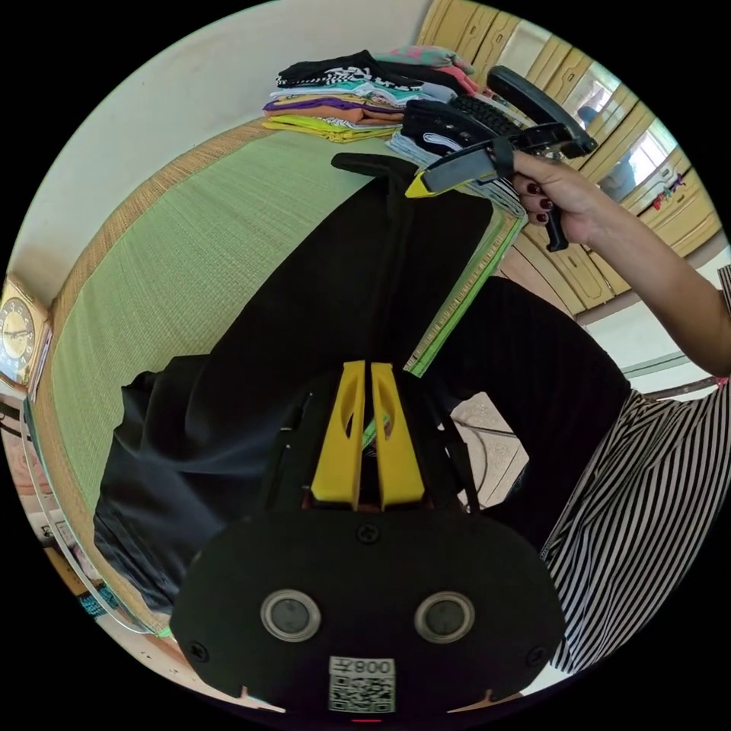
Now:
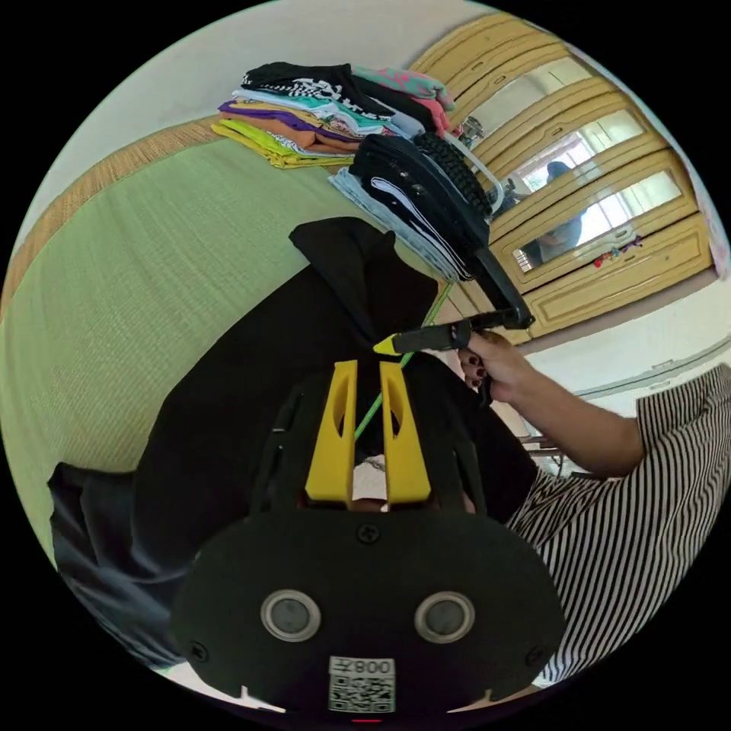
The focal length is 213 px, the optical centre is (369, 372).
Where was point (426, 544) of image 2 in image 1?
on the gripper
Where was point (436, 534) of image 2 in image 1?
on the gripper
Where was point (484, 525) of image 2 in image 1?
on the gripper
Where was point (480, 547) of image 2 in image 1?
on the gripper
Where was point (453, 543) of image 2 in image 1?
on the gripper
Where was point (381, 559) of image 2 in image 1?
on the gripper
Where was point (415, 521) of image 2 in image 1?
on the gripper
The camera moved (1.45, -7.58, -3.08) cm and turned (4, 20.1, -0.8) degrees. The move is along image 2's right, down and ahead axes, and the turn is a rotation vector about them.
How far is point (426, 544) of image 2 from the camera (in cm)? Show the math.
Match in image 1: it moves with the camera, so can't triangulate
Depth ≈ 4.4 cm
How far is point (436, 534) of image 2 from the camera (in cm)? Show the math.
Match in image 1: it moves with the camera, so can't triangulate
Depth ≈ 4.6 cm
